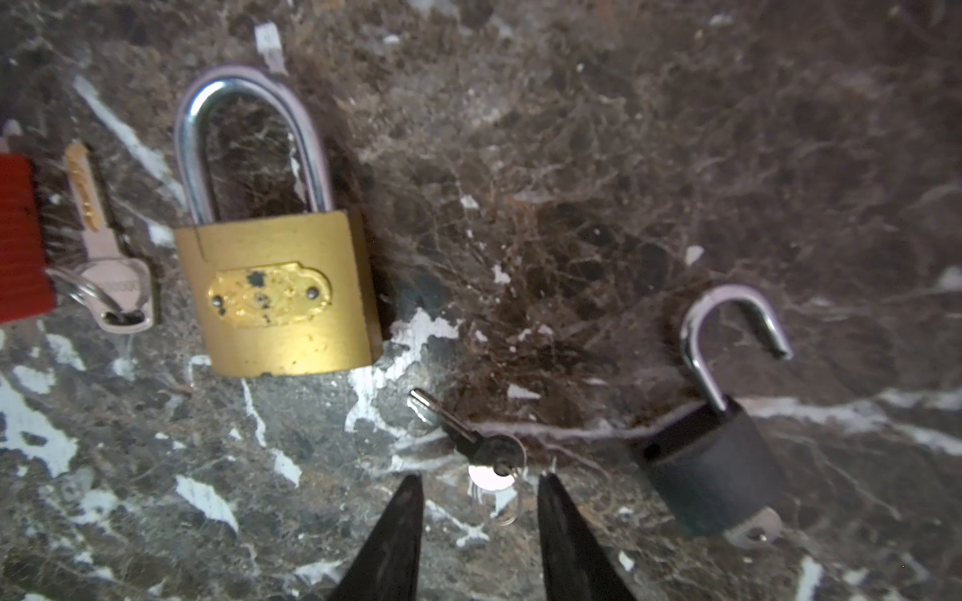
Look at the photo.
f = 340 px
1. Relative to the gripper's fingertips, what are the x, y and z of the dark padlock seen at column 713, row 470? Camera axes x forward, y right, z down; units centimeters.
(-0.2, 6.5, -0.7)
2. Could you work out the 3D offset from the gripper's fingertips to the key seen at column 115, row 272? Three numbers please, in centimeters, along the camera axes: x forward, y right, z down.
(1.0, -11.1, -5.9)
